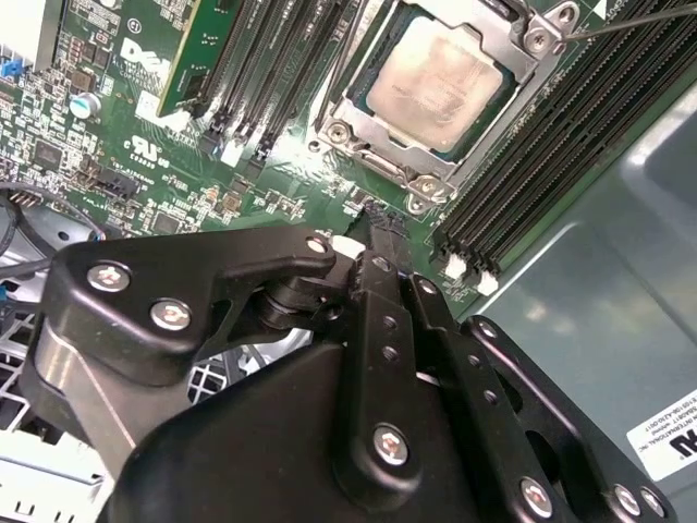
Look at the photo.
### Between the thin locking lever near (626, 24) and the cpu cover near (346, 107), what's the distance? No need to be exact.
Roughly 11 cm.

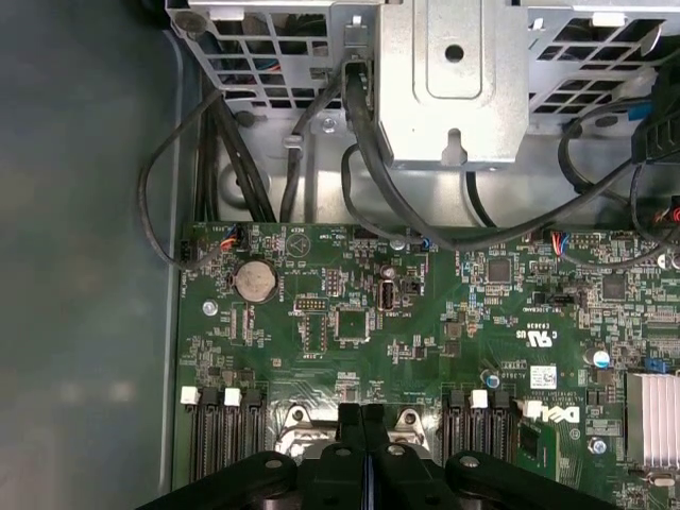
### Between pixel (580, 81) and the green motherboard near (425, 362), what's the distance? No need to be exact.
Roughly 15 cm.

